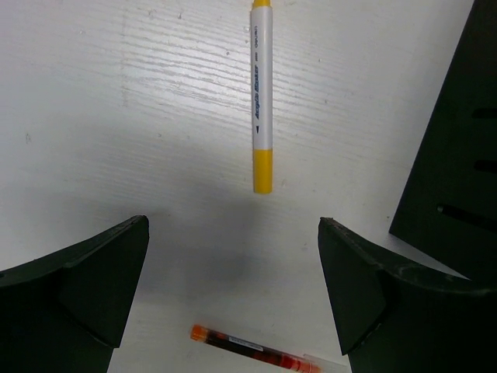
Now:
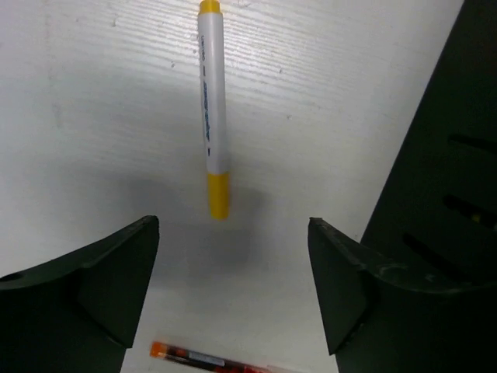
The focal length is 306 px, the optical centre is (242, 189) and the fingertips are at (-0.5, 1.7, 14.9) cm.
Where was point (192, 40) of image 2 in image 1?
[245, 32]
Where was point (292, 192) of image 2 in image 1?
[329, 170]
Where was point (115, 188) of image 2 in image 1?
[169, 162]
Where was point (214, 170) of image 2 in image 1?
[261, 146]
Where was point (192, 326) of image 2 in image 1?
[232, 309]
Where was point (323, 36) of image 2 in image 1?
[355, 31]
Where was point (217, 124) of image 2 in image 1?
[266, 104]
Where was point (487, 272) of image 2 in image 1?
out of view
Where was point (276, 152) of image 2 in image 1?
[314, 133]
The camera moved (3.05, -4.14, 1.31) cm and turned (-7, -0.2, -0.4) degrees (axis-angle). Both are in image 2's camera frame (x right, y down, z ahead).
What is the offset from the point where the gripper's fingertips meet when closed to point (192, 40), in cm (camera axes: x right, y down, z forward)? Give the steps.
Match in image 1: (245, 32)
Lens distortion: small
With the camera's turn undone = (245, 32) rotated by (7, 0.2, 0.4) degrees = (248, -19)
Shift in y = -19 - 40 = -59 px
Pixels from centre = -19 - 189 = -208 px
Depth = (focal length · move down - pixels from centre · move ahead) / shift = (306 · (-4.14) - (-208) · 1.31) / (-59) = (-1266.84 - (-272.48)) / (-59) = -994.36 / (-59) = 16.9 cm
Right of the camera = (x - centre x) · depth / focal length = (192 - 242) · 16.9 / 306 = -2.8 cm
Down from the camera = (y - centre y) · depth / focal length = (40 - 189) · 16.9 / 306 = -8.2 cm
From the fingertips = (right, down, depth) - fingertips = (-2.8, -8.2, 16.9) - (-0.5, 1.7, 14.9) = (-2.3, -9.9, 2.0) cm
Would the fingertips close on that exact spot? no
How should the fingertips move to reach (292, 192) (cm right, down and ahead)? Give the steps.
Match in image 1: (329, 170)
Lens distortion: small
With the camera's turn undone = (329, 170) rotated by (7, 0.2, 0.4) degrees = (332, 133)
Shift in y = 133 - 192 = -59 px
Pixels from centre = 133 - 189 = -56 px
Depth = (focal length · move down - pixels from centre · move ahead) / shift = (306 · (-4.14) - (-56) · 1.31) / (-59) = (-1266.84 - (-73.36)) / (-59) = -1193.48 / (-59) = 20.2 cm
Right of the camera = (x - centre x) · depth / focal length = (292 - 242) · 20.2 / 306 = 3.3 cm
Down from the camera = (y - centre y) · depth / focal length = (192 - 189) · 20.2 / 306 = 0.2 cm
From the fingertips = (right, down, depth) - fingertips = (3.3, 0.2, 20.2) - (-0.5, 1.7, 14.9) = (3.8, -1.5, 5.3) cm
Would the fingertips close on that exact spot? no
